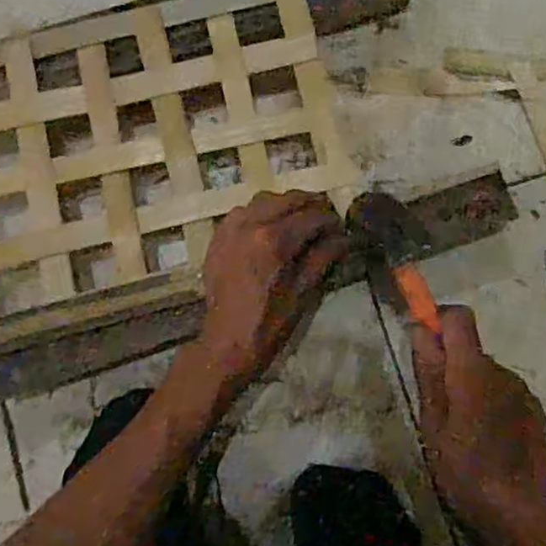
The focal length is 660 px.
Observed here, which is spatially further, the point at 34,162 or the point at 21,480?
the point at 21,480

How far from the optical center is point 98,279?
0.486 meters

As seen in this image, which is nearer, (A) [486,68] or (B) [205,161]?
(B) [205,161]

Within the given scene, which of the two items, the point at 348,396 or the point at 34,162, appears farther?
the point at 348,396

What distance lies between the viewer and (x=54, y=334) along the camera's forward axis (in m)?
0.490

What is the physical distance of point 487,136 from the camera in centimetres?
54.8

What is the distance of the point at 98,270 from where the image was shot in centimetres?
48.7

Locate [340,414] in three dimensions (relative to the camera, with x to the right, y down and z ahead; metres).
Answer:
(0.053, 0.105, 0.540)

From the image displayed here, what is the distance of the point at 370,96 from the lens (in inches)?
21.39

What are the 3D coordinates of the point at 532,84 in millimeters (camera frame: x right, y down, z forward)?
(223, -161, 543)

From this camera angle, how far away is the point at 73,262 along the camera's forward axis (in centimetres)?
48.6

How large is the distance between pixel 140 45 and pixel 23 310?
212 mm

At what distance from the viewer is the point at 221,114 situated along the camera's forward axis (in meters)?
0.497

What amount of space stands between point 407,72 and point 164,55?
0.679 feet

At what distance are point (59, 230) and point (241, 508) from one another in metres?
0.242

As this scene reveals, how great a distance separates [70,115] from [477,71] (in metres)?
0.339

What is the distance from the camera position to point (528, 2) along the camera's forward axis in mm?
556

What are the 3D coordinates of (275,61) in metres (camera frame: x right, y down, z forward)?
(0.002, -0.164, 0.494)

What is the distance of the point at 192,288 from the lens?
0.489m

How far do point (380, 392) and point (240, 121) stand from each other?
23.7 cm

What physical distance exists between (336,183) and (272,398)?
174 millimetres
